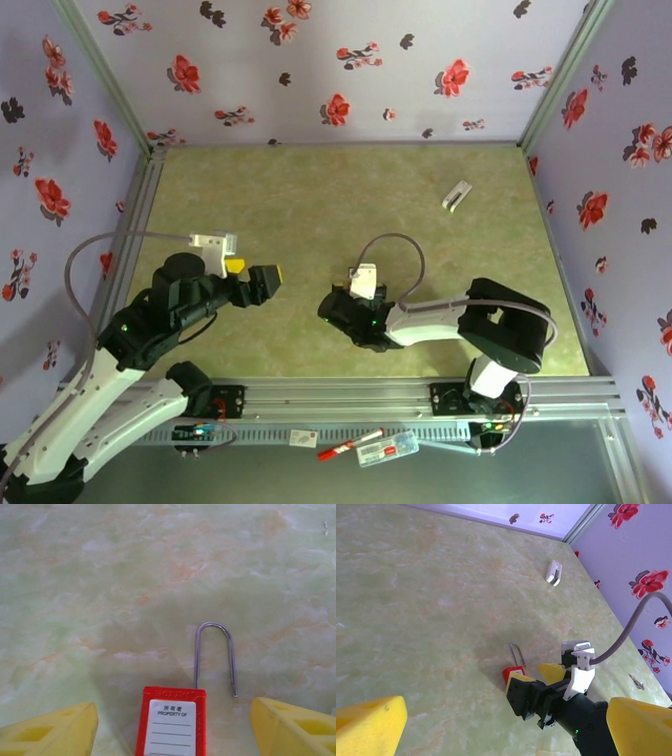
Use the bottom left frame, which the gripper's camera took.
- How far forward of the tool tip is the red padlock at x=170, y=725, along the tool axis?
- 0.5 in
